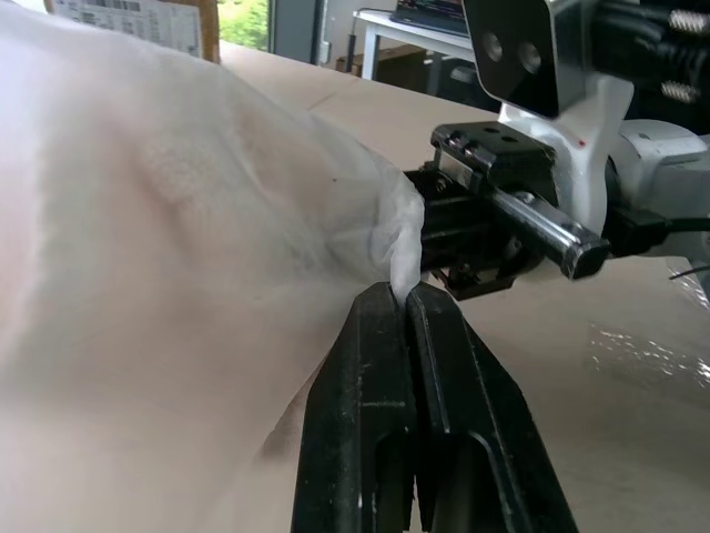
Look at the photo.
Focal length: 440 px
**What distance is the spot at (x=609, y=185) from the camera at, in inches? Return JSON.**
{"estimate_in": 6.2}

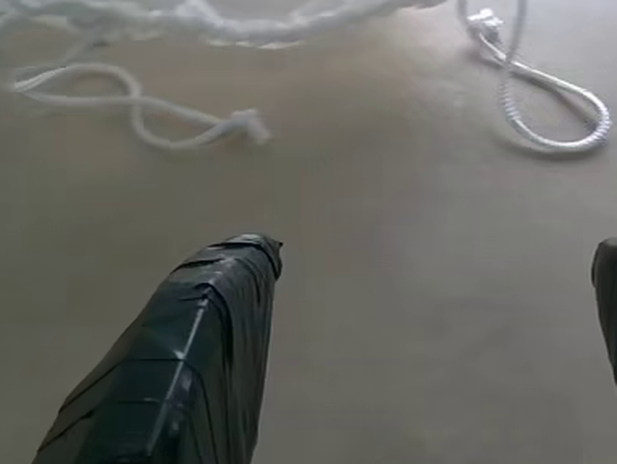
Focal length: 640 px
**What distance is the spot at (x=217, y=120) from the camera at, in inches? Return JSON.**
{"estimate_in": 7.7}

